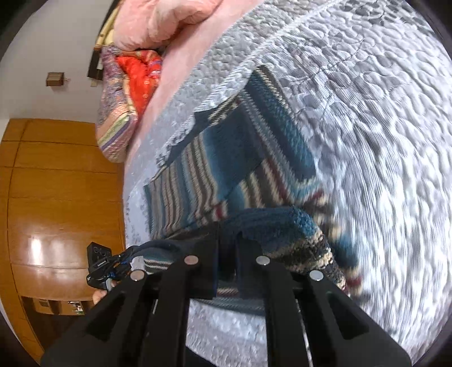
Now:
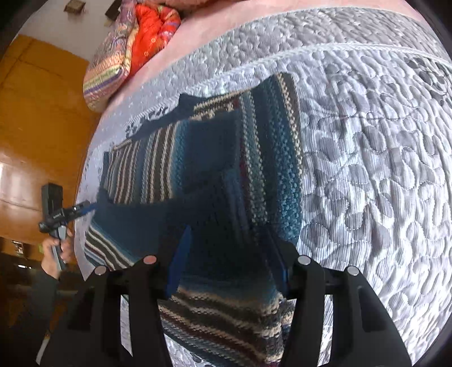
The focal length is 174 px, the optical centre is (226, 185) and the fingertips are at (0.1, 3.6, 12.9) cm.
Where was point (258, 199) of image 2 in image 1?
[282, 162]
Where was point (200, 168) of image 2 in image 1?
[233, 155]
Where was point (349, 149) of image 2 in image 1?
[325, 95]
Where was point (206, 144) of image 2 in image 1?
[229, 137]
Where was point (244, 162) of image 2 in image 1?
[259, 135]
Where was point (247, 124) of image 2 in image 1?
[250, 110]
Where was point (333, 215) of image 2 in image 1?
[333, 142]
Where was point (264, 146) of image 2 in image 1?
[268, 118]
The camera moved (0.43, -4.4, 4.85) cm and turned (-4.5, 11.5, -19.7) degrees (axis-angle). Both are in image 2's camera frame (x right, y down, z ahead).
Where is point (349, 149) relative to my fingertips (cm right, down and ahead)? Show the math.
In image 1: (325, 95)
Lens distortion: too large to triangulate
Estimated depth: about 11.5 cm
Right of the camera: about 10.1 cm
Down from the camera: about -3.0 cm
Offset = (right, down, depth) - fingertips = (10.1, -3.0, 11.5) - (0.1, 3.6, 12.9) = (10.0, -6.6, -1.4) cm
If I closed now, would that point be between the fingertips? no
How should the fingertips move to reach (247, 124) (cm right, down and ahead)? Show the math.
In image 1: (250, 110)
Lens distortion: too large to triangulate
Estimated depth: about 14.7 cm
Right of the camera: about 1.8 cm
Down from the camera: about -5.4 cm
Offset = (right, down, depth) - fingertips = (1.8, -5.4, 14.7) - (0.1, 3.6, 12.9) = (1.7, -9.0, 1.8) cm
If I closed now, would that point be between the fingertips? no
